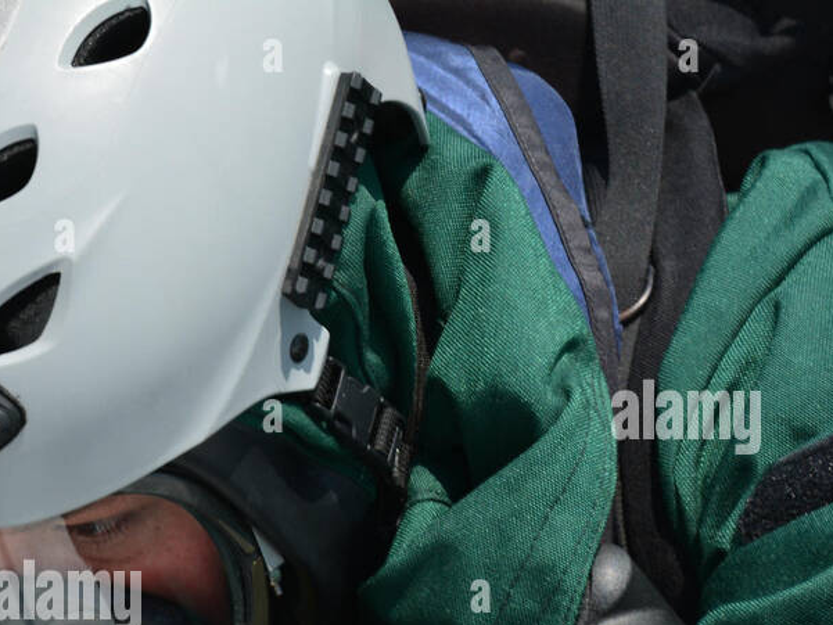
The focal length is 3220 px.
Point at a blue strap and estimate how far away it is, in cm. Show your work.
Position in the image: (499, 139)
Edge pixels: (420, 35), (618, 337)
Size in the image = √((618 − 420)² + (337 − 35)²) = 361 px
Actual size ≈ 15.0 cm
Depth = focal length × actual size / size in the image = 3220 × 15.0 / 361 = 133.8 cm
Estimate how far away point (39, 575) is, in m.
1.261
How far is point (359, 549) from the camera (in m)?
1.334
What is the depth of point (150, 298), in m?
1.213
